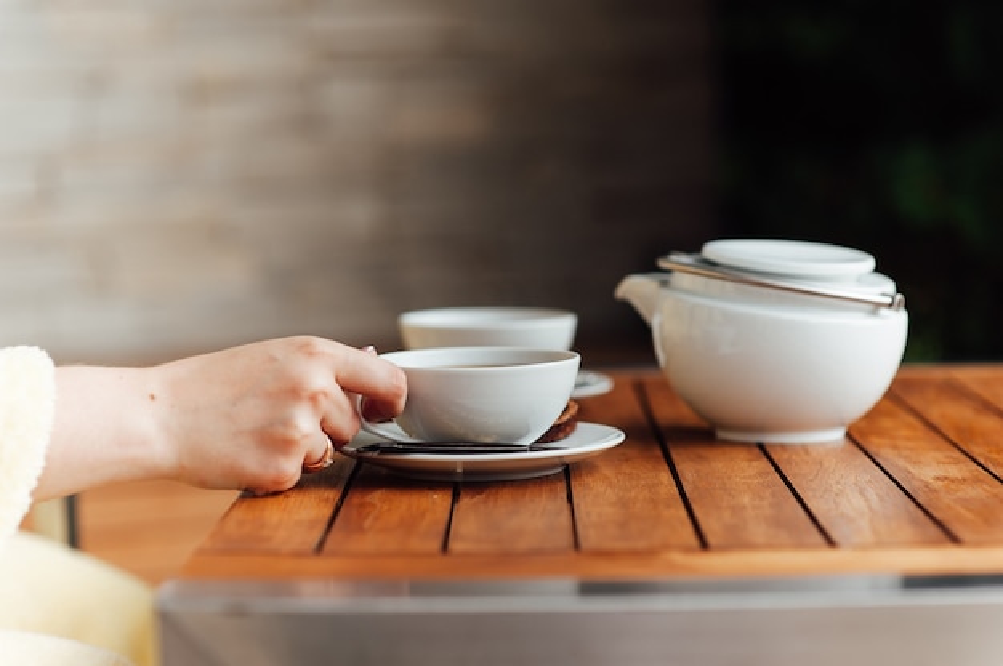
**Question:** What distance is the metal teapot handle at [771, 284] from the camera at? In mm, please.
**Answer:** 1198 millimeters

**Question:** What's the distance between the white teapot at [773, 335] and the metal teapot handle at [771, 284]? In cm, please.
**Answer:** 3.1 centimeters

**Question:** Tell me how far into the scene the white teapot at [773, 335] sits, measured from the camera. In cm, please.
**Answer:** 120.7 centimeters

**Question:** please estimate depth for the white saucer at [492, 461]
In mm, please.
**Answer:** 1112 millimeters

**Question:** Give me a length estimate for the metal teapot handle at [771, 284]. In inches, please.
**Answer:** 5.9 inches

